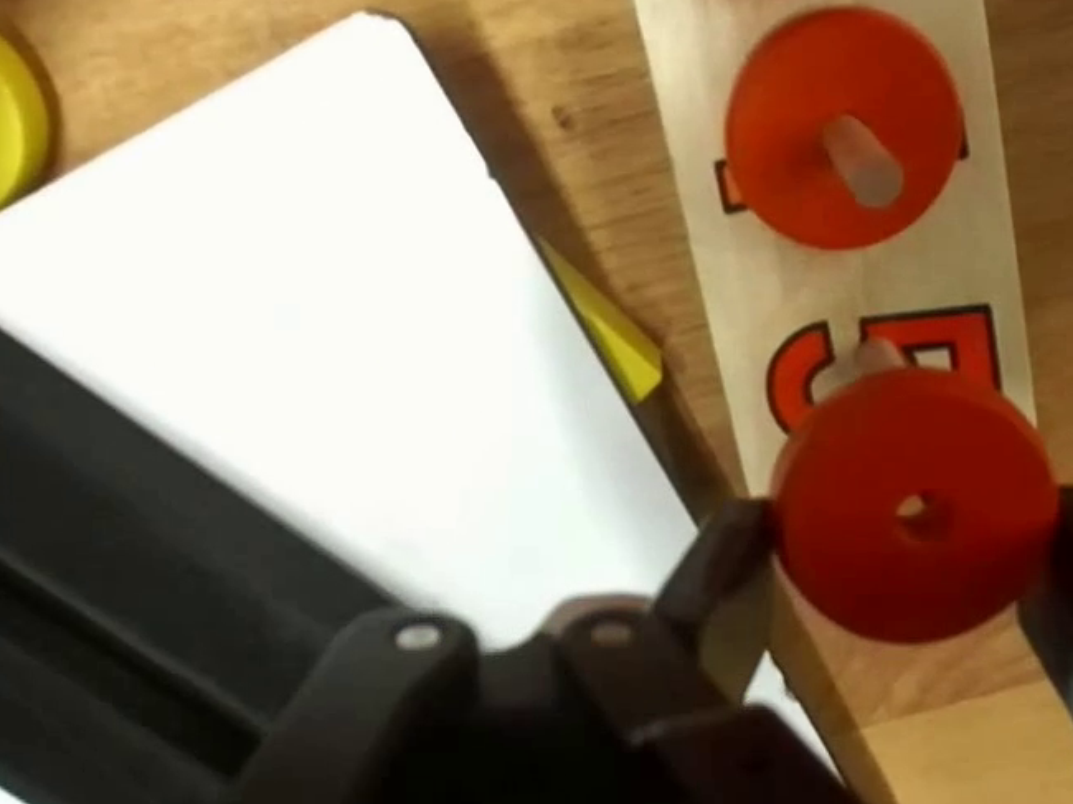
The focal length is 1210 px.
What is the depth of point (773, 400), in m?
0.215
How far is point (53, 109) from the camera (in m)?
0.202
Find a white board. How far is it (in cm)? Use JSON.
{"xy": [307, 332], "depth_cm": 19.5}
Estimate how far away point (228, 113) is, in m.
0.180
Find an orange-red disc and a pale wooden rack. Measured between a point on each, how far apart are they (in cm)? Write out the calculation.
Orange-red disc: at (877, 578), depth ≈ 15.4 cm
Pale wooden rack: at (771, 271), depth ≈ 20.5 cm
Gap across the image ≈ 4.6 cm
Depth gap = 20.5 − 15.4 = 5.1 cm
Total distance = √(gap across the image² + depth gap²) = √(4.6² + 5.1²) = 6.9 cm
